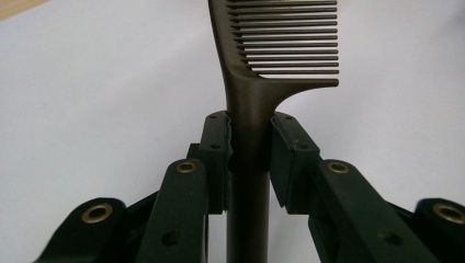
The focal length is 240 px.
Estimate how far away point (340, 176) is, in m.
0.068
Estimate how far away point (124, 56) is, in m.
0.224
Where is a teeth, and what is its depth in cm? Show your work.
Location: (284, 30)
Edges: (234, 39), (336, 38)
Size in the image = √((336 − 234)² + (39 − 38)²) = 102 px
Physical size ≈ 4.2 cm
Distance = focal length × physical size ÷ size in the image = 240 × 4.2 ÷ 102 = 9.9 cm
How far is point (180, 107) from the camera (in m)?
0.198
